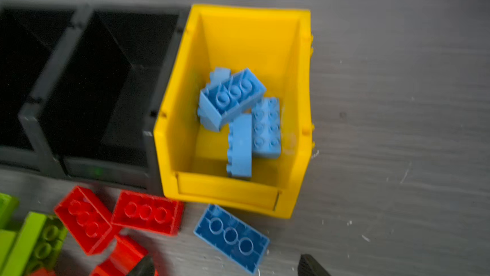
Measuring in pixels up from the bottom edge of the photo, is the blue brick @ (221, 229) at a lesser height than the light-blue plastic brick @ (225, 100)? yes
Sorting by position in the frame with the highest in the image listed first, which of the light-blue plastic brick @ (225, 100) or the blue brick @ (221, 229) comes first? the light-blue plastic brick
